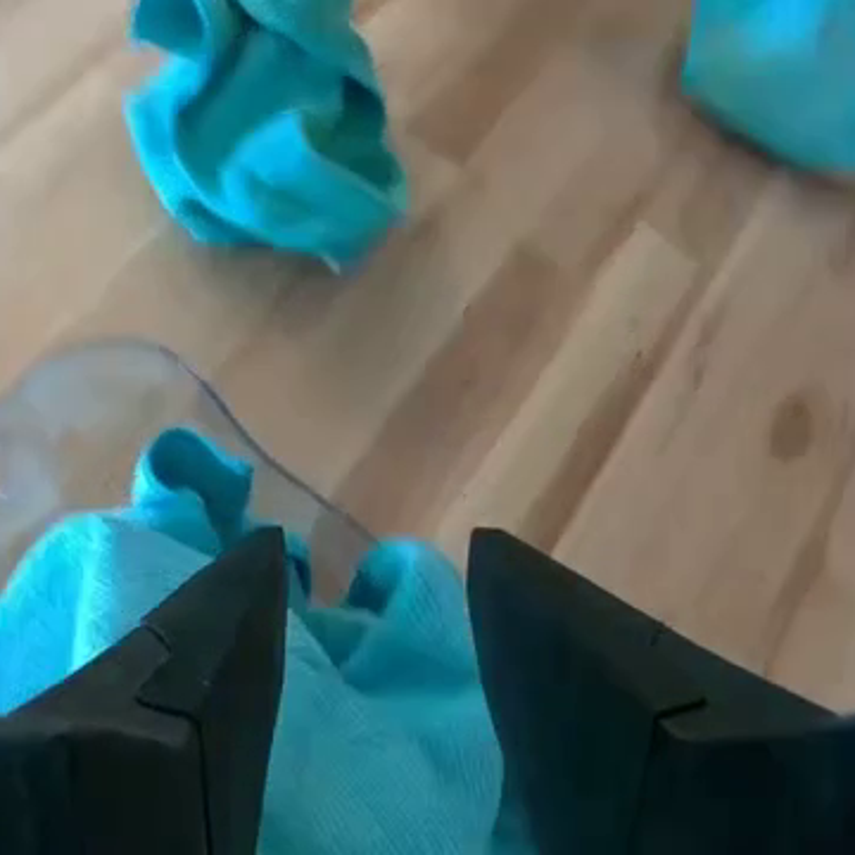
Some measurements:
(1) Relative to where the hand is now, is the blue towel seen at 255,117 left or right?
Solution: Left!
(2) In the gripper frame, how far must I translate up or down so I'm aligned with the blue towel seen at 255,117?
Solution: 7.0 centimetres up.
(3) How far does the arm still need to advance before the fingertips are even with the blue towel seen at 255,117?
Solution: 24.5 centimetres.
